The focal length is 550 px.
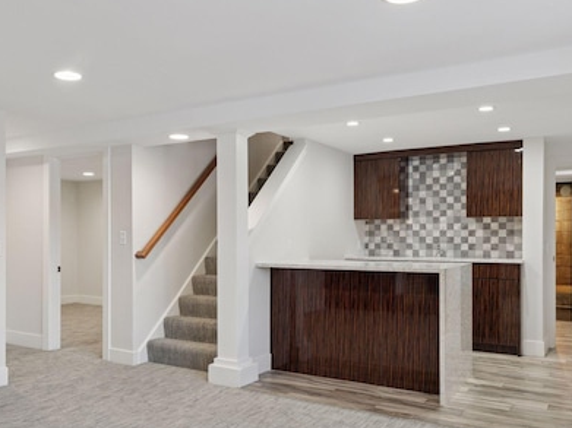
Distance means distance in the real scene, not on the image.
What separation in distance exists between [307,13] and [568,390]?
363cm

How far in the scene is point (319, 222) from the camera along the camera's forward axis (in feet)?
19.7

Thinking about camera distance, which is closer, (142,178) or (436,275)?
(436,275)

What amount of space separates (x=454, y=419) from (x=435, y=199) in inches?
139

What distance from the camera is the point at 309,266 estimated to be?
179 inches

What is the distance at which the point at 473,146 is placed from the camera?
6.27 meters

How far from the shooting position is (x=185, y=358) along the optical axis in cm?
484

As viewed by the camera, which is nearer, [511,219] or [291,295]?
[291,295]

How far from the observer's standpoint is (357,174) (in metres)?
6.91

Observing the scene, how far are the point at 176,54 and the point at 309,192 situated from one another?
2.94 m

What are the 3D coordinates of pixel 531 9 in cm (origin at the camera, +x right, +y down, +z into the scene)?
(107, -90, 261)

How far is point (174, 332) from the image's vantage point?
5206mm

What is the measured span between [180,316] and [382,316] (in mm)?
2100

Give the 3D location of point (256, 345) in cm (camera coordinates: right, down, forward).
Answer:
(-26, 114, 467)

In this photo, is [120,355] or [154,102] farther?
[120,355]

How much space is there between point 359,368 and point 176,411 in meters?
1.60

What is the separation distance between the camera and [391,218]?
6758 mm

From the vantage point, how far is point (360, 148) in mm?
6395

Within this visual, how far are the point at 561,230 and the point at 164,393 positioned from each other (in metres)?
7.63

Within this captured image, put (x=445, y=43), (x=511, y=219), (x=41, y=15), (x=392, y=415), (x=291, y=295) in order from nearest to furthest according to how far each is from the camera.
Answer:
(x=41, y=15) → (x=445, y=43) → (x=392, y=415) → (x=291, y=295) → (x=511, y=219)

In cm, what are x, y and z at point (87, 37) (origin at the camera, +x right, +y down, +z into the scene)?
(-102, -90, 276)

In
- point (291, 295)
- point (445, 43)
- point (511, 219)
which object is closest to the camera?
point (445, 43)

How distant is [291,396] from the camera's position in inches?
160
